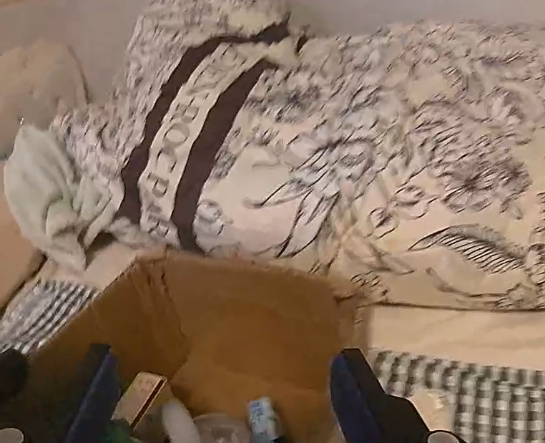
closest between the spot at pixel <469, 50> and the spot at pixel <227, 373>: The spot at pixel <227, 373>
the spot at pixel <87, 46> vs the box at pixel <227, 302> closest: The box at pixel <227, 302>
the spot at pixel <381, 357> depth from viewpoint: 444 millimeters
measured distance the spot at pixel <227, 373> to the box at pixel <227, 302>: 104 millimeters
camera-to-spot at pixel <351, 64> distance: 698 millimeters
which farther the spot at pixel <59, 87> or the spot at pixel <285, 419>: The spot at pixel <59, 87>
